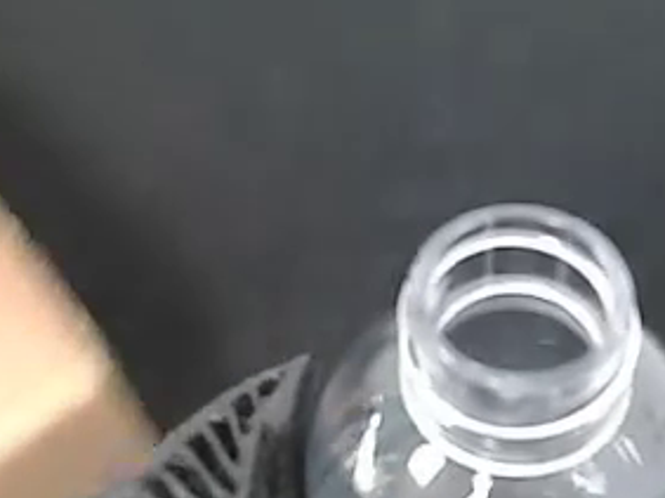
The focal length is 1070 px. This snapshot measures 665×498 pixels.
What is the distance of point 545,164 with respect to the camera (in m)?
0.283

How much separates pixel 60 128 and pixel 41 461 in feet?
0.340

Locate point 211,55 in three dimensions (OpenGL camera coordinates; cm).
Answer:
(-3.4, 5.5, -30.8)

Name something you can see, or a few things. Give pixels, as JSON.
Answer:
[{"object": "uncapped bottle", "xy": [515, 336]}]

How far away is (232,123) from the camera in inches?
11.72

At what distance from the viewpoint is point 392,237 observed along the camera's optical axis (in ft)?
0.914

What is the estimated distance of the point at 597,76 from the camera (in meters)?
0.292

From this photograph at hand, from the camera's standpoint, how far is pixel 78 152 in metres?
0.299

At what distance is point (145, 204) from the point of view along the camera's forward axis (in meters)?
0.290

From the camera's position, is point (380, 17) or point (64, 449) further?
point (380, 17)

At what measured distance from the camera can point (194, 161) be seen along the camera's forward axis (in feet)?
0.964

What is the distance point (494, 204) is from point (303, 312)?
0.057m

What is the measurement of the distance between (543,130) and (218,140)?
89 millimetres

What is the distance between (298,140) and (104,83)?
0.059 metres

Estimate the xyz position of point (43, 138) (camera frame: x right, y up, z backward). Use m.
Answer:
(-0.078, 0.031, -0.302)

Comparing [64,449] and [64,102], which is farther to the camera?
[64,102]

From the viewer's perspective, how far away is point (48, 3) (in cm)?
32.1
